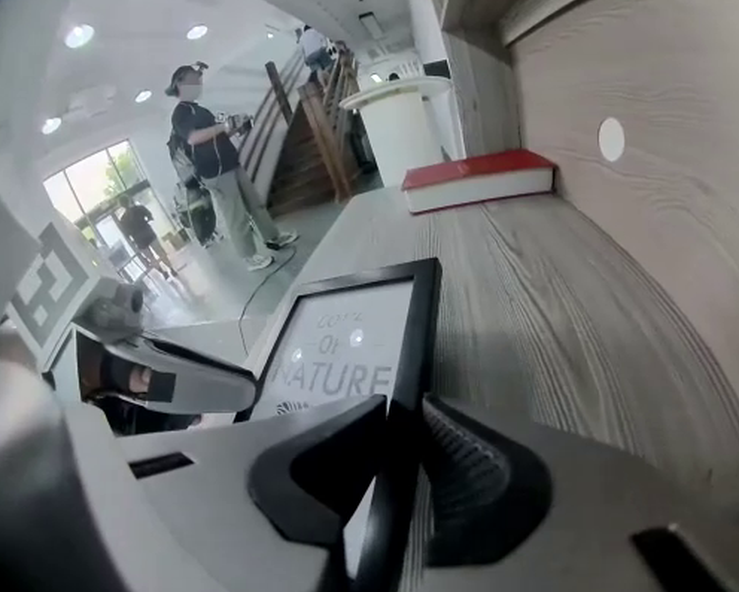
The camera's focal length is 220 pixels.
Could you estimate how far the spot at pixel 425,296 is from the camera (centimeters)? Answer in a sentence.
The distance between the lens and the spot at pixel 425,296 is 13.0 cm.
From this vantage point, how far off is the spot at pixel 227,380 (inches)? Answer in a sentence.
The spot at pixel 227,380 lies at roughly 5.2 in from the camera.
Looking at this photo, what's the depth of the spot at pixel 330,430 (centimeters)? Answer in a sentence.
The estimated depth of the spot at pixel 330,430 from the camera is 7.3 cm.
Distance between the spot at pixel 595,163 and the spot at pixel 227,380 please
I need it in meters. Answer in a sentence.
The straight-line distance between the spot at pixel 595,163 and the spot at pixel 227,380 is 0.423 m.
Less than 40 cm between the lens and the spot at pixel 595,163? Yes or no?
yes
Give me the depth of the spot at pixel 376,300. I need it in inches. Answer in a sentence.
From the lens, the spot at pixel 376,300 is about 5.9 in away.
